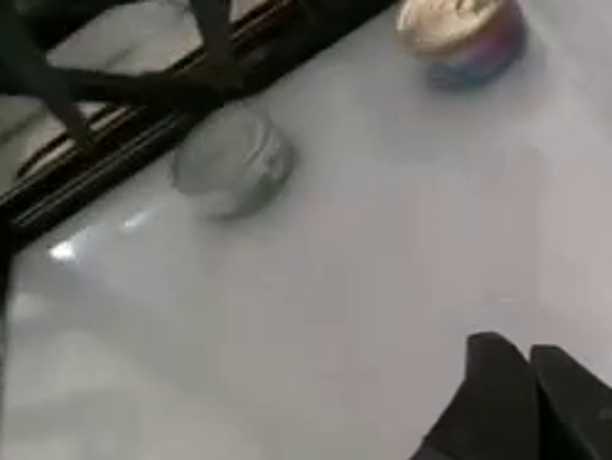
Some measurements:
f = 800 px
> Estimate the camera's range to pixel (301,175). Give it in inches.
22.3 inches.
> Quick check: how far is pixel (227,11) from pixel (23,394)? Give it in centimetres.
38.7 centimetres.
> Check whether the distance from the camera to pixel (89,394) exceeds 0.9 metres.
Nope.
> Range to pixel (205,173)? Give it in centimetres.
57.4 centimetres.
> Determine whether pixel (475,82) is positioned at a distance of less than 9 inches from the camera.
Nope.
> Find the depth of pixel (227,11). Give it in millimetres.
310 millimetres.
